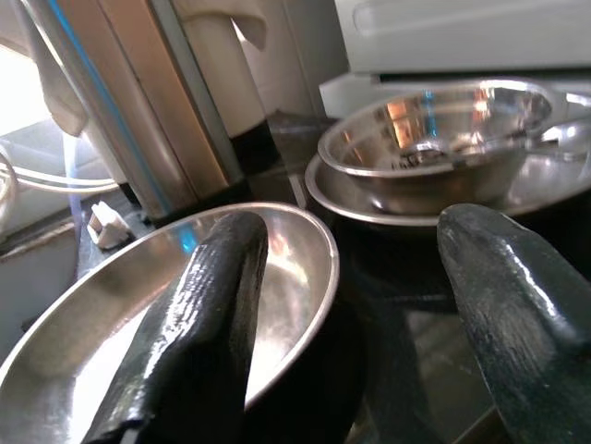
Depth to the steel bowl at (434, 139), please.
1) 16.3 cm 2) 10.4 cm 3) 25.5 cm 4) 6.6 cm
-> 3
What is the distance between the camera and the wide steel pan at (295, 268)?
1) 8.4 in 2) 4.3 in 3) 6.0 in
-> 1
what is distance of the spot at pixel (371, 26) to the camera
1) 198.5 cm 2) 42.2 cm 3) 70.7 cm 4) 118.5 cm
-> 2
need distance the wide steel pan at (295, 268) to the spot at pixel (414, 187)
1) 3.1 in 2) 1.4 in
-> 1
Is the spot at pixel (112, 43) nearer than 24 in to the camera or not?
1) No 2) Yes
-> 2
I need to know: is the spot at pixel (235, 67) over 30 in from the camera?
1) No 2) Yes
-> 1
